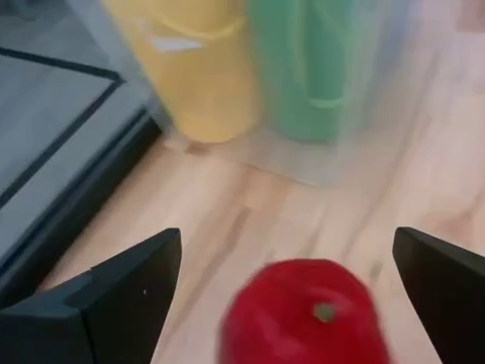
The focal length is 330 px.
Cam-frame TCP up/down to face the red round fruit seen at (307, 315): down
the red round fruit seen at (307, 315) observed depth: 0.11 meters
